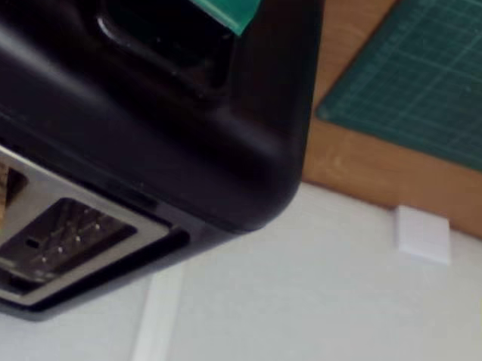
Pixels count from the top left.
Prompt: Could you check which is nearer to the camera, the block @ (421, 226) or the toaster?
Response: The toaster

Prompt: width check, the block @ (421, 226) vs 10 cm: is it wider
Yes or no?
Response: No

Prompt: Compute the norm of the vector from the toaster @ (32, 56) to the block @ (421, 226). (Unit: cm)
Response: 65.0 cm

